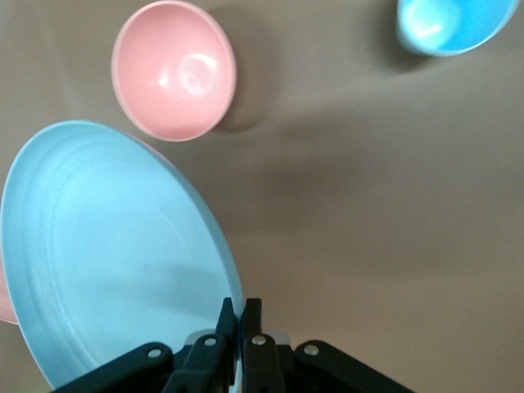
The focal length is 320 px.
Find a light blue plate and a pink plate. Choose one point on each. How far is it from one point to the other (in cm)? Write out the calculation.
Light blue plate: at (119, 264), depth: about 18.5 cm
Pink plate: at (173, 70), depth: about 36.5 cm
Offset across the image: about 18.8 cm
Depth offset = 36.5 - 18.5 = 18.0 cm
Total distance = sqrt(offset across the image^2 + depth offset^2) = sqrt(18.8^2 + 18.0^2) = 26.0 cm
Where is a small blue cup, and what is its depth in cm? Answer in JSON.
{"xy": [434, 28], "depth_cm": 30.4}
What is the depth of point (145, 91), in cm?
36.0
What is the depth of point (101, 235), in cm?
18.4
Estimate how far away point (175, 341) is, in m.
0.182
